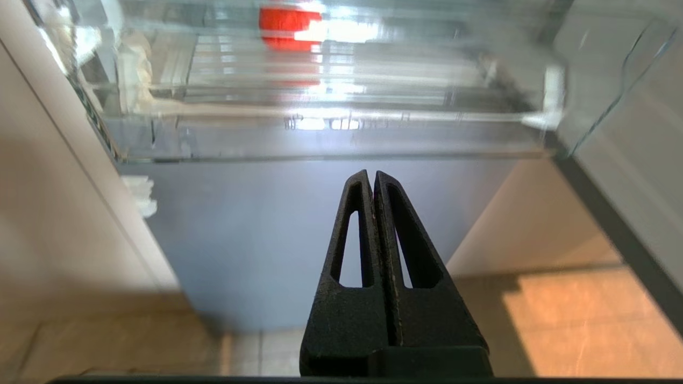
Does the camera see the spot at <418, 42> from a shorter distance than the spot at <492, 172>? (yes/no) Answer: yes
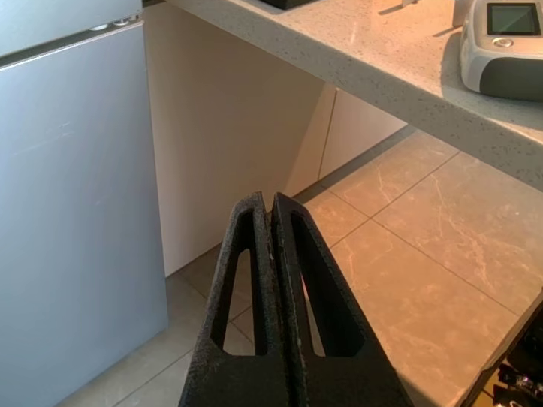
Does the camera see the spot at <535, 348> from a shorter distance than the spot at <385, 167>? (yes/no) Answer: yes
